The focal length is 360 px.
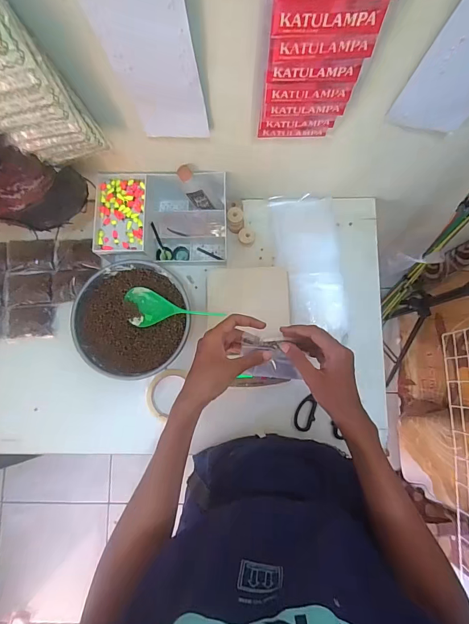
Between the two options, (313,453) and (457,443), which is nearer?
(313,453)

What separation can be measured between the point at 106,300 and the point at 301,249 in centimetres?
37.4

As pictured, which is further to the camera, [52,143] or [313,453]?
[313,453]

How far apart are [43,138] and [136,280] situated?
0.258 meters

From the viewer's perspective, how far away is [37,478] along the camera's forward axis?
1592 mm

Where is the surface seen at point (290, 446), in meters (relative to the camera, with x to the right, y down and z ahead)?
(0.085, 0.204, 0.543)

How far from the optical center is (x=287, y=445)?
546 millimetres

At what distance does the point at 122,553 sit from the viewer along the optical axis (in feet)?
1.240

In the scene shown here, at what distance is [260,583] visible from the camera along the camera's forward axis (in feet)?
0.943

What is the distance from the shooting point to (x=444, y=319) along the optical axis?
3.542ft

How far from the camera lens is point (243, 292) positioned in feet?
2.026

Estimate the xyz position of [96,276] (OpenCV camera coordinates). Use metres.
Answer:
(-0.237, -0.061, 0.618)

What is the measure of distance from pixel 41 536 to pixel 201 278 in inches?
61.49

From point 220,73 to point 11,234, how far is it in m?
0.561

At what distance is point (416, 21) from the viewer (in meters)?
0.357

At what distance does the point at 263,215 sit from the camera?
71.5cm

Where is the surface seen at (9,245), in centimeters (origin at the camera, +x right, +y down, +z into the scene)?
(-44.6, -13.1, 71.2)

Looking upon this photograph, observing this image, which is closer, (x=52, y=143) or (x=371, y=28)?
(x=371, y=28)

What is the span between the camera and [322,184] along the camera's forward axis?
2.357 feet

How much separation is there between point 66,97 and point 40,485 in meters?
1.702

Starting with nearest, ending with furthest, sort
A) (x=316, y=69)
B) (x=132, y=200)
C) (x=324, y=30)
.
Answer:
(x=324, y=30) < (x=316, y=69) < (x=132, y=200)

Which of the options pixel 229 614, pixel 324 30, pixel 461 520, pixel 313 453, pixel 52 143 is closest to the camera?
pixel 229 614

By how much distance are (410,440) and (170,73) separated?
1190 millimetres
